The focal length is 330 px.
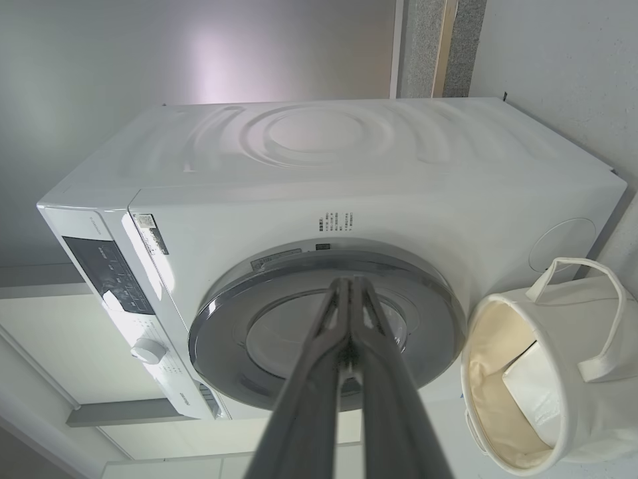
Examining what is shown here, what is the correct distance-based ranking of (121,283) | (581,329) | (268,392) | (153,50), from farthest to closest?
(153,50)
(268,392)
(121,283)
(581,329)

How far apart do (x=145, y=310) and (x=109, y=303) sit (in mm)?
51

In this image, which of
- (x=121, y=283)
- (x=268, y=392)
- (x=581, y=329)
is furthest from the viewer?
(x=268, y=392)

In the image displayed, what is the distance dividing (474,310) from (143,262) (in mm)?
500

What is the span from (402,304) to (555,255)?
0.255 m

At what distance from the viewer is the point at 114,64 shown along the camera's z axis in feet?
3.064

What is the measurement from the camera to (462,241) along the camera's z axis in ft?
1.488

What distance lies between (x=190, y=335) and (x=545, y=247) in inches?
21.49

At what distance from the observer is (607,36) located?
18.77 inches

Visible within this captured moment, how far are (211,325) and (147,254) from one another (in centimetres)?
12.6

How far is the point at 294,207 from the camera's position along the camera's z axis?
0.413 meters

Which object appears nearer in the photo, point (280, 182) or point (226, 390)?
point (280, 182)

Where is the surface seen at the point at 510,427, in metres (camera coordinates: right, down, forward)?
(0.339, 0.335, 0.543)

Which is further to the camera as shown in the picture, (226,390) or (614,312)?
(226,390)

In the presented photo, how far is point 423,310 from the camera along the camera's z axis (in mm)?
475

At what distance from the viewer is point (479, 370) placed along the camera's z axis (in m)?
0.595

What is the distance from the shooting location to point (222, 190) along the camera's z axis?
0.425m

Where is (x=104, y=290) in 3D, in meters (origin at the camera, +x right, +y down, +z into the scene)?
(-0.308, 0.073, 0.496)

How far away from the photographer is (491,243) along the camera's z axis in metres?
0.458

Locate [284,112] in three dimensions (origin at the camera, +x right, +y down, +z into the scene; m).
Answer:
(-0.061, -0.228, 0.593)

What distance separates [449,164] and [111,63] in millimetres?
974

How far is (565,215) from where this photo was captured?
1.447 feet

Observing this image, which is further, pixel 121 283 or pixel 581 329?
pixel 121 283
